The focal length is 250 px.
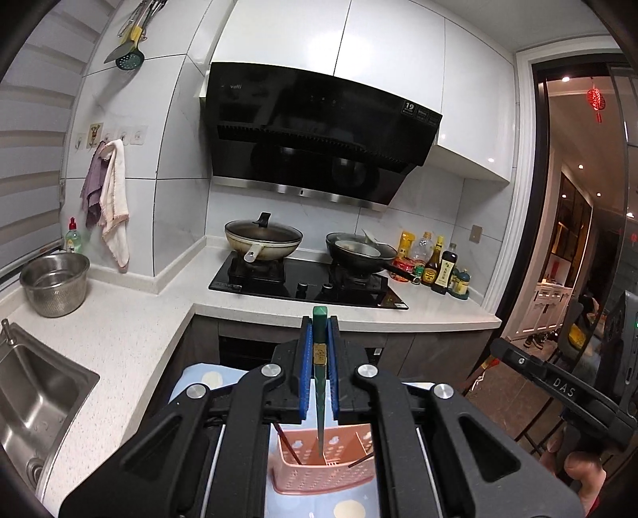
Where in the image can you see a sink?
[36, 403]

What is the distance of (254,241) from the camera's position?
83.6 cm

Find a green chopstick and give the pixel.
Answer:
[319,393]

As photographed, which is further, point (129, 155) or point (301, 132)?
point (301, 132)

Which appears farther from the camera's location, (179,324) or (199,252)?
(199,252)

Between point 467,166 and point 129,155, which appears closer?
point 129,155

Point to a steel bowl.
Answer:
(54, 283)

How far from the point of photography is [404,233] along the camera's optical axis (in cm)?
132.0

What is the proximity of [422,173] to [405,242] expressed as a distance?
0.412 metres

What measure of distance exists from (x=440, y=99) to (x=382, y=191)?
532 mm

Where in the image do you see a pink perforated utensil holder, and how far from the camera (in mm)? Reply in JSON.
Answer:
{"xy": [323, 468], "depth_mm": 226}

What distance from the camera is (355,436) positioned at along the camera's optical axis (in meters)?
0.304

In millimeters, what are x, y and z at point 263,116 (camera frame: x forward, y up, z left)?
(755, 505, 200)

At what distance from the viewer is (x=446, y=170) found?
1.251 m

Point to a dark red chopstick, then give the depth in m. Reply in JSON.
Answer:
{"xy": [287, 443], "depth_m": 0.271}

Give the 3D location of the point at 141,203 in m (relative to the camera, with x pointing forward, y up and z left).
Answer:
(0.562, 0.159, 0.517)

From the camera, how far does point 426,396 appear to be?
0.066 meters

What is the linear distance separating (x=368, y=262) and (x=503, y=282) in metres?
0.716

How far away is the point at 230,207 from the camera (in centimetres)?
116.4

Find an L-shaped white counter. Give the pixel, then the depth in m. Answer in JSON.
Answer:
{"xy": [132, 319], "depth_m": 0.498}

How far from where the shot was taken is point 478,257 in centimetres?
114.6

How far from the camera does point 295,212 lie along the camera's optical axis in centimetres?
122.2

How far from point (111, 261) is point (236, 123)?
0.652 meters
